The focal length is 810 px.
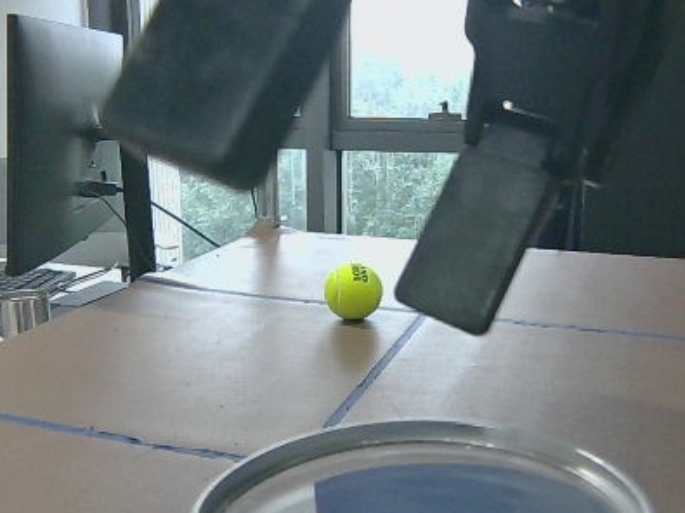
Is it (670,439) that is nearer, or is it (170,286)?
(670,439)

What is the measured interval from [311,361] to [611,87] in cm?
60.0

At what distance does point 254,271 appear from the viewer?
1.171 m

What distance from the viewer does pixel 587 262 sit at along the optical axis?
1.209m

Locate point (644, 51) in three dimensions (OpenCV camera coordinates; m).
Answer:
(0.088, -0.060, 0.233)

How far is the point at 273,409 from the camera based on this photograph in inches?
27.43

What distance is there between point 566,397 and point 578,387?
1.12 inches

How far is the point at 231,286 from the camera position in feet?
3.565

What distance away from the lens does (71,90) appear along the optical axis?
44.76 inches

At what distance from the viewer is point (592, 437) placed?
0.640 m

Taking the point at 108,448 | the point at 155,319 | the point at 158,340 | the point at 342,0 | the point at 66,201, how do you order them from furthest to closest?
the point at 66,201 > the point at 155,319 > the point at 158,340 > the point at 108,448 > the point at 342,0

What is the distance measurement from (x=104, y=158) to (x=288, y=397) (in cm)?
71.1

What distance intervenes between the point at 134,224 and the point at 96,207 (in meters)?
0.071

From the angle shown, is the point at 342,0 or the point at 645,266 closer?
the point at 342,0

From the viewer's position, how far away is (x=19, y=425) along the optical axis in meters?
0.670

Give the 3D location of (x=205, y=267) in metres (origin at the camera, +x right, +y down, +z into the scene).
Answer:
(-0.200, 0.016, 1.186)

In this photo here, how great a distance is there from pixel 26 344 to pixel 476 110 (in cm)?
71.8

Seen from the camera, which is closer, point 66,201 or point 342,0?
point 342,0

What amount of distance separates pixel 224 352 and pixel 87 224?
50.1cm

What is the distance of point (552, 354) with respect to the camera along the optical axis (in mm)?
826

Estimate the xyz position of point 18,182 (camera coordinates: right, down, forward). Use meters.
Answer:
(-0.389, -0.089, 0.975)

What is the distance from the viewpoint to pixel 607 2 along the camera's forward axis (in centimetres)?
21.8

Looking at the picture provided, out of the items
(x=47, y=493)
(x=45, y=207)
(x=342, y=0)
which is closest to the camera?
(x=342, y=0)
